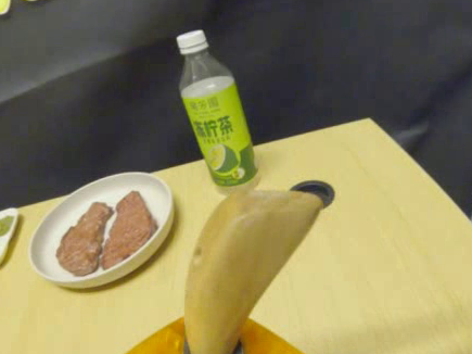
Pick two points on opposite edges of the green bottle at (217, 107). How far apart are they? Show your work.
Actual size ~ 5.7 cm
Edges: (188, 116), (239, 102)
Size in the image = sqrt((239 - 188)**2 + (116 - 102)**2) = 53 px
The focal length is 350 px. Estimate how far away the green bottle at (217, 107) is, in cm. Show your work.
Depth = focal length * actual size / size in the image = 350 * 5.7 / 53 = 37.6 cm
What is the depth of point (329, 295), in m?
0.26
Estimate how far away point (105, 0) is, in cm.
49.9
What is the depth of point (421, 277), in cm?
24.1
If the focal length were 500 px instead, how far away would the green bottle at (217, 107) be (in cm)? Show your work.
Depth = focal length * actual size / size in the image = 500 * 5.7 / 53 = 53.8 cm
